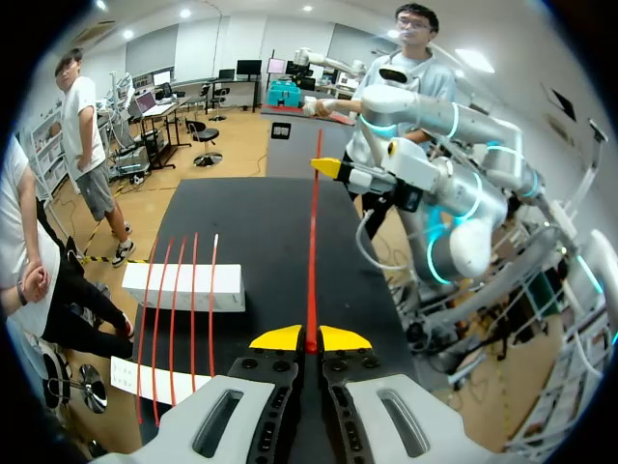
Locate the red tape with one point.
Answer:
(311, 243)

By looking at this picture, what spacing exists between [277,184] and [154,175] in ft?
6.97

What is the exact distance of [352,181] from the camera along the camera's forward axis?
293 mm

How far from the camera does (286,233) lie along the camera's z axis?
0.61 metres

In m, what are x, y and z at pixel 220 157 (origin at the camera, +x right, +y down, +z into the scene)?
(-1.148, -1.009, 2.201)

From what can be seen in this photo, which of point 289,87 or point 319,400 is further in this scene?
point 289,87

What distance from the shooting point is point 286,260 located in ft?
1.80

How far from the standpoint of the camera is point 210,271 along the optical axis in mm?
363

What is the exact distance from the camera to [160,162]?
1874 millimetres

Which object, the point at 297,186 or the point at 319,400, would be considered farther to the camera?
the point at 297,186

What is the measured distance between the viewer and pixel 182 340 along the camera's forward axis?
1.133ft

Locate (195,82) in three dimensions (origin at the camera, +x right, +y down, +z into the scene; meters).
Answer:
(-2.525, -3.339, 2.854)

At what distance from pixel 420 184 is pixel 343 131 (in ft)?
5.12

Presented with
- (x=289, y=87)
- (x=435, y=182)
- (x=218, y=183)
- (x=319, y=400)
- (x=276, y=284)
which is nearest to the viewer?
(x=435, y=182)

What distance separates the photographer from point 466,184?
269mm

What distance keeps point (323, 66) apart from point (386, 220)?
1.61 meters

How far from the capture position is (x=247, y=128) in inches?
115.78

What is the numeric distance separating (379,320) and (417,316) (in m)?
0.79
